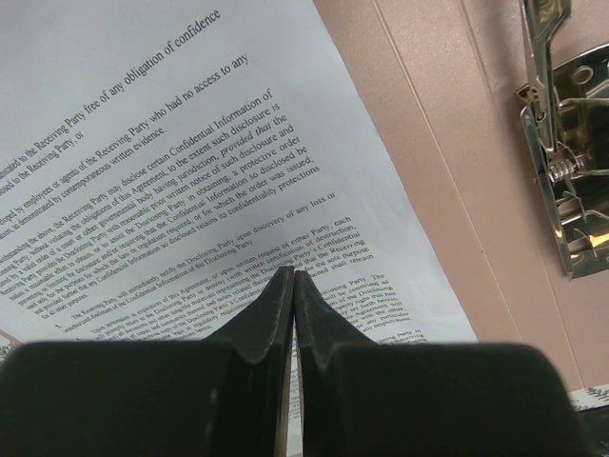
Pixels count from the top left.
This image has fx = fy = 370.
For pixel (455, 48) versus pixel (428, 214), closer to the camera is pixel (455, 48).
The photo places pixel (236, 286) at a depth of 17 centimeters.
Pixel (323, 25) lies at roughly 11 centimeters from the camera.
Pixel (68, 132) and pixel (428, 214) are 14 centimeters apart.
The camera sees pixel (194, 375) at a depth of 3 centimeters.
